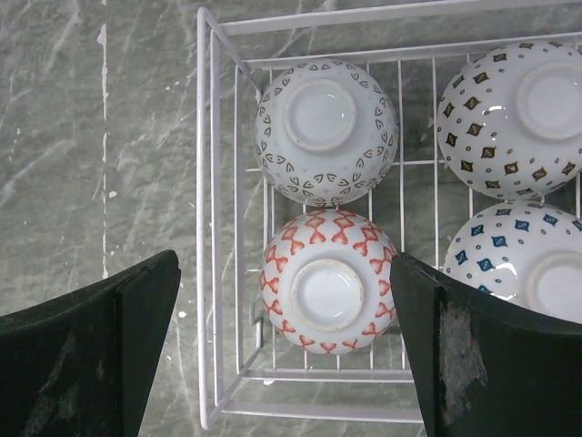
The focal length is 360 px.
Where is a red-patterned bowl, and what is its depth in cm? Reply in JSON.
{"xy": [326, 293], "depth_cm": 24.0}
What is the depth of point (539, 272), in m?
0.22
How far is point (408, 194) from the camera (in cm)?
33.1
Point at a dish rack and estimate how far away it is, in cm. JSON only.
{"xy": [292, 409], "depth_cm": 23.8}
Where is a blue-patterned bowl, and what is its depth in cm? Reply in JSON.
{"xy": [516, 252], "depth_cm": 23.4}
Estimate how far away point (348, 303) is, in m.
0.23
